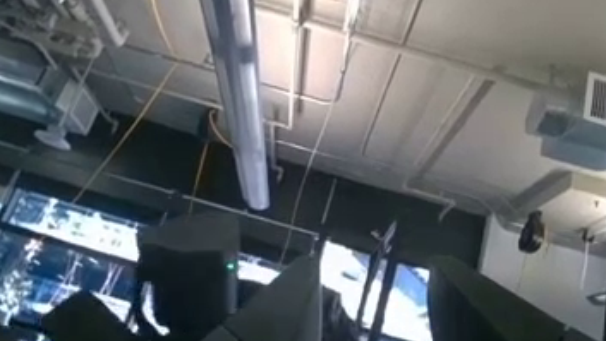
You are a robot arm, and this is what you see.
Tell me the distance between the camera and pixel (436, 204).

About 4.09 m.

Please report the distance between the lens and pixel (81, 93).

About 3.86 m.

Depth to pixel (86, 91), please.

About 3.90 m.

